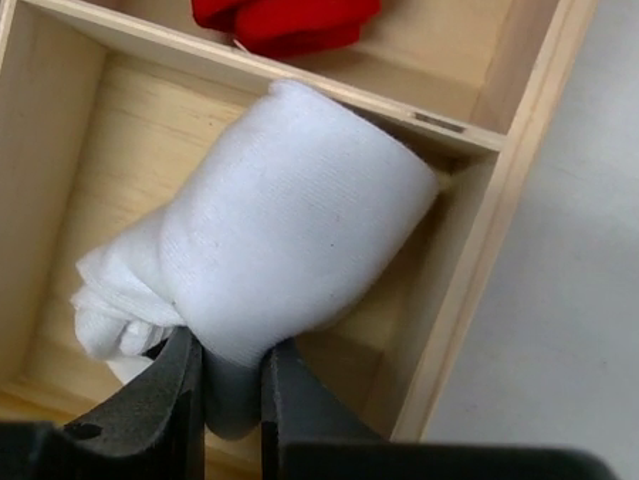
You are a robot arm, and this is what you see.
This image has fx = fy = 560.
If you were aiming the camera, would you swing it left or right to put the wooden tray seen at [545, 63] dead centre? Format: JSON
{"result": "right"}
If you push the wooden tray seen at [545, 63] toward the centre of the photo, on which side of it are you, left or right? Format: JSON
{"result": "right"}
